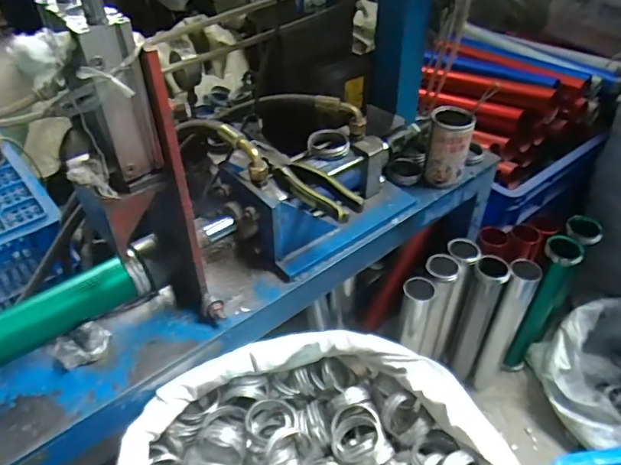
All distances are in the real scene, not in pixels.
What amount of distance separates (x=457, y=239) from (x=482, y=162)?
153 mm

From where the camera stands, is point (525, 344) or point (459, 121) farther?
point (525, 344)

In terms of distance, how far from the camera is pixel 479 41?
3.780 feet

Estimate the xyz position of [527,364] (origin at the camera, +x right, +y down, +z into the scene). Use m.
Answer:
(0.487, 0.296, 1.109)

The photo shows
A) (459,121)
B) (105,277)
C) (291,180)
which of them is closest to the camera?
(105,277)

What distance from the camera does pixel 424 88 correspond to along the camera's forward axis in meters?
1.019

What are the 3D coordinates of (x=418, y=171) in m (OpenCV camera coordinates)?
(0.177, -0.099, 0.806)

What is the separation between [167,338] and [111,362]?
0.065m

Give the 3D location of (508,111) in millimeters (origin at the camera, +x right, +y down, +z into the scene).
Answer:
(385, -235, 958)

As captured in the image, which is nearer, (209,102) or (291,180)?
(291,180)

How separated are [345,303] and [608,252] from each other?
2.113 ft

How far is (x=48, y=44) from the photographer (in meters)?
0.352

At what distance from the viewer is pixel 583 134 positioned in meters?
1.095

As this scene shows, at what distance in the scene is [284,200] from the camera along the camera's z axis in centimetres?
61.7

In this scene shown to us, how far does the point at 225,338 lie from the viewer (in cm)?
60.2

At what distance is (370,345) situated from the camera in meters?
0.593

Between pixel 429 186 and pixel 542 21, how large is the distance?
1.021m

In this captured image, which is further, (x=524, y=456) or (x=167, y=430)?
(x=524, y=456)

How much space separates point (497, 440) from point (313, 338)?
227mm

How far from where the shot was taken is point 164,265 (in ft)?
1.878

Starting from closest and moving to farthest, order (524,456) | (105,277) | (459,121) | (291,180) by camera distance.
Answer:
(105,277)
(291,180)
(459,121)
(524,456)

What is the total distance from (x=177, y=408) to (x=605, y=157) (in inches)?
40.33

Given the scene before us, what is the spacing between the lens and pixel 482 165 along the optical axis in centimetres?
83.9
